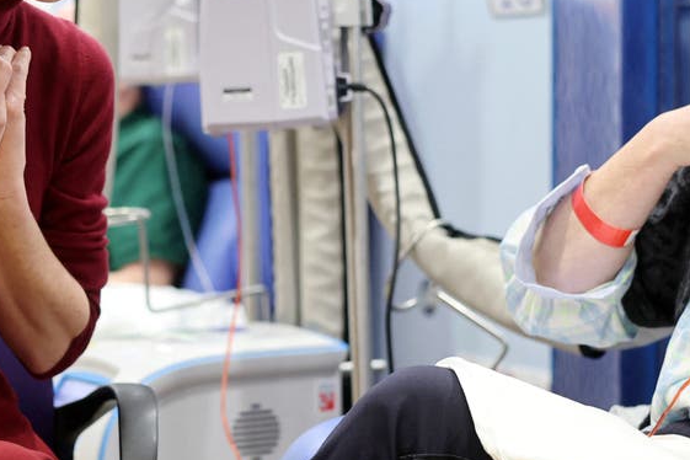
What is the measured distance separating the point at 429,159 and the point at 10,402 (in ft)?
5.52

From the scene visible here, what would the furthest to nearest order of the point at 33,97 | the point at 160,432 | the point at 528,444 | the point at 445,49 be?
the point at 445,49 → the point at 160,432 → the point at 33,97 → the point at 528,444

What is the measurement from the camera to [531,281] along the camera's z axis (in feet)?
5.82

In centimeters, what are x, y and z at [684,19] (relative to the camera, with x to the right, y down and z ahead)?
(55, -34, 256)

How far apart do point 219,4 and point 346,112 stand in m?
0.28

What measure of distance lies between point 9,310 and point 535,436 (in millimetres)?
601

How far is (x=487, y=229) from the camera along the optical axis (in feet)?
10.4

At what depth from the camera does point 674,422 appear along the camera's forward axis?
5.57 ft

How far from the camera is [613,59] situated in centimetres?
248

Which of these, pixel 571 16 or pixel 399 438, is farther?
pixel 571 16

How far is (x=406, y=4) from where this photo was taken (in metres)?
3.27

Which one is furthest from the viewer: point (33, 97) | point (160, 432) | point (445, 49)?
point (445, 49)

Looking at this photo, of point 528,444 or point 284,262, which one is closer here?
point 528,444

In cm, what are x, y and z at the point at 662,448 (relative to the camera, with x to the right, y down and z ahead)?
(29, 20, 148)

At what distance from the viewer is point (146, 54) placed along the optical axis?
2827 mm

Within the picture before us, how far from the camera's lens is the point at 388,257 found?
10.3ft

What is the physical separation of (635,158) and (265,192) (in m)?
1.36

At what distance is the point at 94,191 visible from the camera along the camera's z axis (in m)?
1.84

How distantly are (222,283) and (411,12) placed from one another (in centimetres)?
67

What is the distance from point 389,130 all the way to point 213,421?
587 millimetres

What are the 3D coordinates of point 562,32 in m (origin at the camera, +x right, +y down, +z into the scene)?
(0.35, -0.32, 2.59)

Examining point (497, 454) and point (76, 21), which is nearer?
point (497, 454)

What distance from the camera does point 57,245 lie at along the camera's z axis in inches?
70.2
